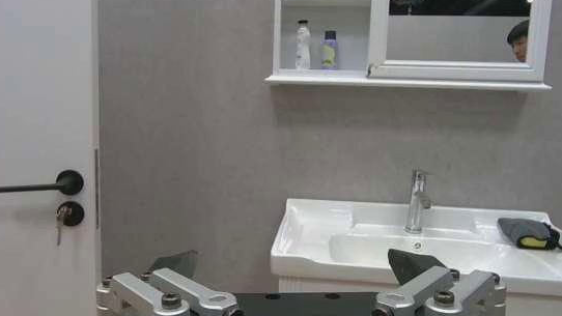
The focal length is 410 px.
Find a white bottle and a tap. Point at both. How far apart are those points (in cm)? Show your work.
White bottle: at (304, 31), depth ≈ 117.2 cm
Tap: at (419, 200), depth ≈ 116.1 cm
Gap in the image plane ≈ 58.5 cm
Depth gap = 117.2 − 116.1 = 1.1 cm
Straight-line distance = √(gap in the image plane² + depth gap²) = √(58.5² + 1.1²) = 58.5 cm
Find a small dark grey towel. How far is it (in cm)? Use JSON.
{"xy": [525, 233], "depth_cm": 107.6}
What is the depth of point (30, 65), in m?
0.757
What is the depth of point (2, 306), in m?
0.821
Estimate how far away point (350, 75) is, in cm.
114.0
